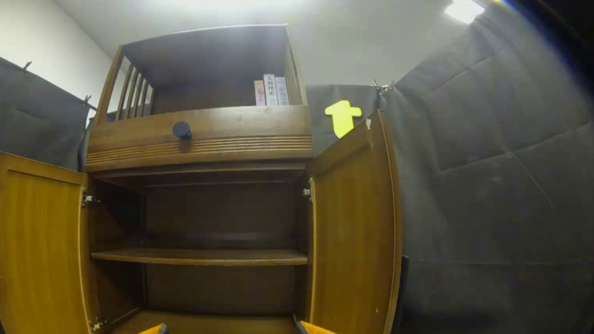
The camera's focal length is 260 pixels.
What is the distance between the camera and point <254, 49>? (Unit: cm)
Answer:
Point <254, 49> sits about 83.2cm away.
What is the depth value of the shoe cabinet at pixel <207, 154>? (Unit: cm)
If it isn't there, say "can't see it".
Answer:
Around 53.3cm.
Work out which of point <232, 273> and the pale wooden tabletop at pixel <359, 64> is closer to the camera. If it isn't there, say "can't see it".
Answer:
can't see it
